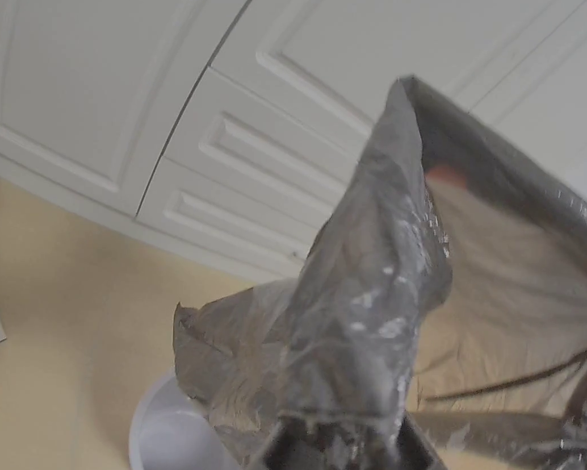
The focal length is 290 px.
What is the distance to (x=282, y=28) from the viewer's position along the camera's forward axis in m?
0.353

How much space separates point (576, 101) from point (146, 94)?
831 mm

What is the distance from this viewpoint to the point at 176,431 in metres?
0.466

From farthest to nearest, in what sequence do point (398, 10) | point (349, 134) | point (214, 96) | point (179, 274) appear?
point (179, 274), point (349, 134), point (214, 96), point (398, 10)

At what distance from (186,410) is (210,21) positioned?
0.621 m

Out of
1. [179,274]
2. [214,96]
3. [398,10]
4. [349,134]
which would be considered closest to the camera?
[398,10]

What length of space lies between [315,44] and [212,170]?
280 millimetres

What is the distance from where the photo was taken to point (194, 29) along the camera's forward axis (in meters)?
0.349

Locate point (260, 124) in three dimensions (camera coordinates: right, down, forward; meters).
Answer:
(-0.058, -0.178, 0.463)

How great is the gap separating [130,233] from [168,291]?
15.6 cm

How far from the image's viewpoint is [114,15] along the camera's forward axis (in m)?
0.323

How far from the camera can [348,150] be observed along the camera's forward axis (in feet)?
1.656

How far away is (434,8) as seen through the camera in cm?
32.1

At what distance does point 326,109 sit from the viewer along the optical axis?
44.7 centimetres

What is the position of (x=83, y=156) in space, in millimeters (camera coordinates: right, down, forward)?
(-396, -136, 487)

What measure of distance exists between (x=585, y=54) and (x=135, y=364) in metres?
1.050

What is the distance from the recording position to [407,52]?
373 mm

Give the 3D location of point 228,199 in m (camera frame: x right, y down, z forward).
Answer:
(-0.129, -0.068, 0.577)

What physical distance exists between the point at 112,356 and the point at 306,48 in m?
0.609

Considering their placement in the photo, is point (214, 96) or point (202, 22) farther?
point (214, 96)

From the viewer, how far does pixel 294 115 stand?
1.486 feet

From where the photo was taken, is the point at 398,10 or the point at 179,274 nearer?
the point at 398,10

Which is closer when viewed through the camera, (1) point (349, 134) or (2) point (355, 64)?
(2) point (355, 64)
